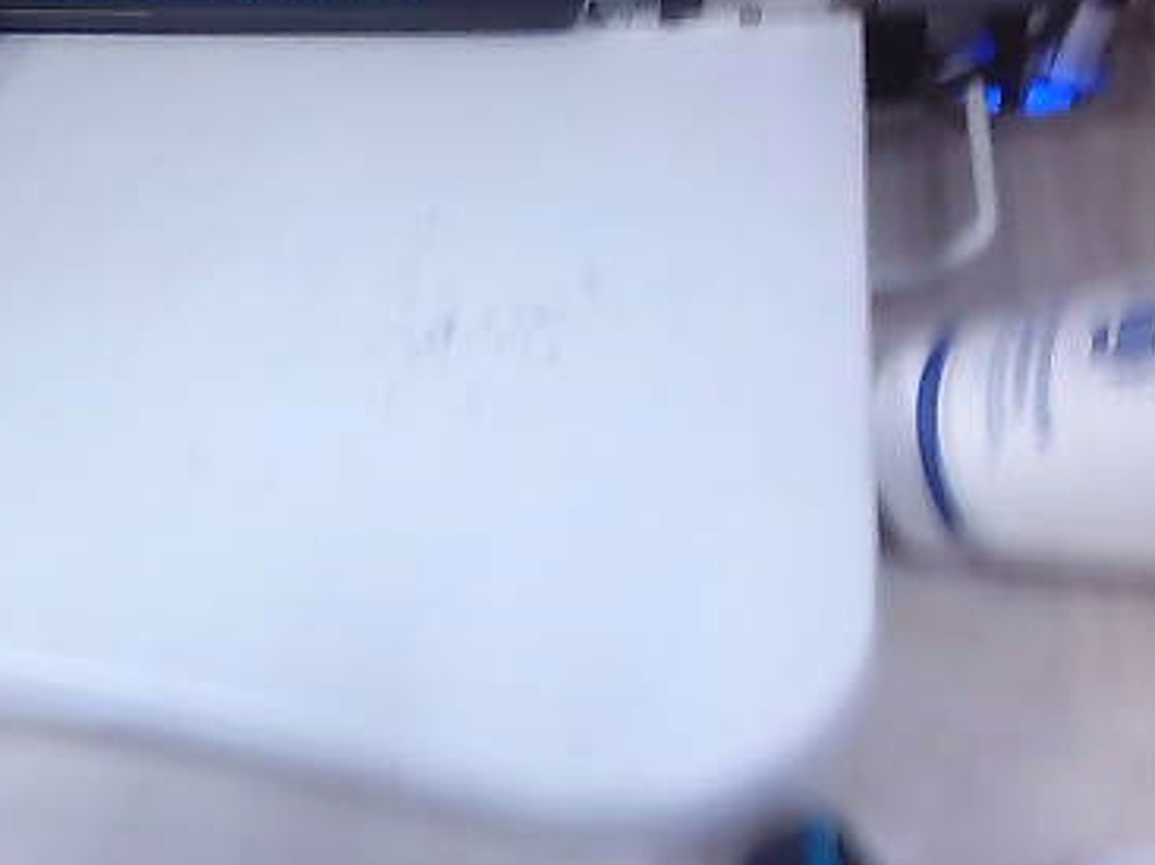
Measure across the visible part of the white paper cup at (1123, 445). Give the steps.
Physical size ≈ 5.9 cm
Endpoints: (1123, 281), (1123, 567)
Size in the image = 567 - 281 = 286 px
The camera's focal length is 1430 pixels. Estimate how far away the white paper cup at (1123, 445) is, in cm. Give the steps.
Distance = focal length * physical size / size in the image = 1430 * 5.9 / 286 = 29.5 cm
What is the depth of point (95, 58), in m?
0.474
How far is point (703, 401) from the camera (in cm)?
32.0
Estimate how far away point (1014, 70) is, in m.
0.416
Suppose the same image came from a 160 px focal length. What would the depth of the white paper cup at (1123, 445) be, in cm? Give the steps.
Distance = focal length * physical size / size in the image = 160 * 5.9 / 286 = 3.3 cm
